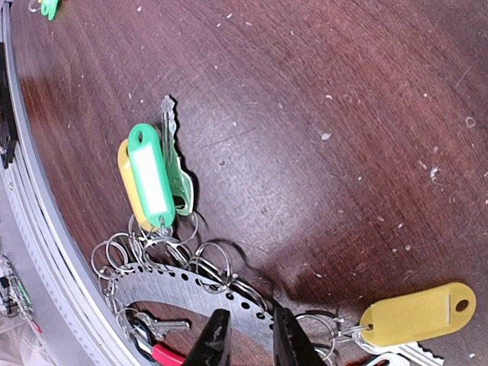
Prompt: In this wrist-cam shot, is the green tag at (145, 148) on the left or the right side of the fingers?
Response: From what I can see, left.

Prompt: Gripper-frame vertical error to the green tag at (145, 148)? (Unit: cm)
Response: You'd move 5.7cm up.

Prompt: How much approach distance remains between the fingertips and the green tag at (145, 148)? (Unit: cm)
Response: About 4.2cm.

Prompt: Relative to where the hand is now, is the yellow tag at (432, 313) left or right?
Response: I'm going with right.

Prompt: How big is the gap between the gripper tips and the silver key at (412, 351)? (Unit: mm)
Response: Around 75mm to the silver key at (412, 351).

